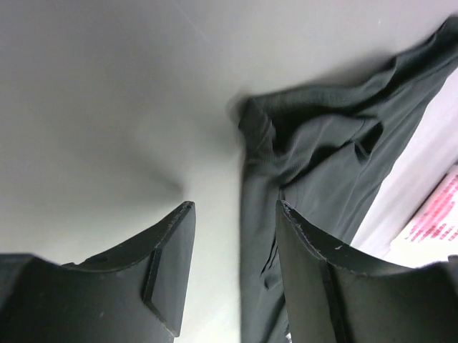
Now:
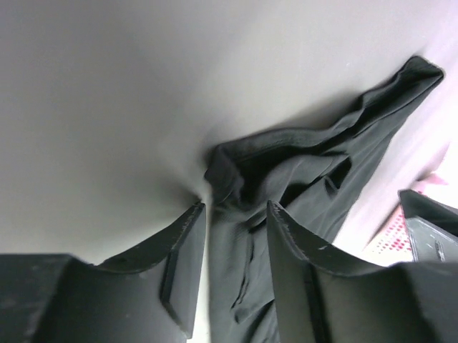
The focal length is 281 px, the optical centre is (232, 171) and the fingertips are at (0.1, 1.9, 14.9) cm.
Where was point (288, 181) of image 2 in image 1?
[317, 141]
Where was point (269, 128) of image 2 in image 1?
[300, 84]
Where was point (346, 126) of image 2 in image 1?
[377, 86]
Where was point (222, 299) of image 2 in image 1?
[253, 260]
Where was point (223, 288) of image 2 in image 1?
[254, 248]
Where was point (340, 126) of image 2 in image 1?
[371, 87]
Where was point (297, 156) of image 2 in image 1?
[327, 115]
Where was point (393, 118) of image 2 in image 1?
[429, 82]
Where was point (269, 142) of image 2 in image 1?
[300, 99]
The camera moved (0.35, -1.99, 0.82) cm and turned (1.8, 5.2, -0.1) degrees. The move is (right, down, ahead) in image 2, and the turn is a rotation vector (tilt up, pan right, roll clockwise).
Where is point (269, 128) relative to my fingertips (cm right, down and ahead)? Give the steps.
In image 1: (300, 84)
Lens distortion: small
With the camera's turn undone = (300, 84) rotated by (-1.8, -5.2, 0.1) degrees = (273, 95)
Disparity in y = 95 - 128 = -33 px
Pixels from centre = 95 - 171 = -76 px
Depth = (focal length * move down - pixels from centre * move ahead) / disparity = (281 * (-1.99) - (-76) * 0.82) / (-33) = (-559.19 - (-62.32)) / (-33) = -496.87 / (-33) = 15.1 cm
Right of the camera = (x - centre x) * depth / focal length = (269 - 232) * 15.1 / 281 = 2.0 cm
Down from the camera = (y - centre y) * depth / focal length = (128 - 171) * 15.1 / 281 = -2.3 cm
Offset = (right, down, depth) - fingertips = (2.0, -2.3, 15.1) - (0.1, 1.9, 14.9) = (1.9, -4.2, 0.2) cm
Between the fingers? no
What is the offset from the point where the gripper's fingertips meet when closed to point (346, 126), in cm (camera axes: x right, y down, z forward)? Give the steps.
In image 1: (377, 86)
Lens distortion: small
With the camera's turn undone = (377, 86) rotated by (-1.8, -5.2, 0.1) degrees = (345, 99)
Disparity in y = 99 - 126 = -27 px
Pixels from centre = 99 - 171 = -72 px
Depth = (focal length * move down - pixels from centre * move ahead) / disparity = (281 * (-1.99) - (-72) * 0.82) / (-27) = (-559.19 - (-59.04)) / (-27) = -500.15 / (-27) = 18.5 cm
Right of the camera = (x - centre x) * depth / focal length = (346 - 232) * 18.5 / 281 = 7.5 cm
Down from the camera = (y - centre y) * depth / focal length = (126 - 171) * 18.5 / 281 = -3.0 cm
Offset = (right, down, depth) - fingertips = (7.5, -3.0, 18.5) - (0.1, 1.9, 14.9) = (7.4, -4.9, 3.6) cm
Between the fingers? no
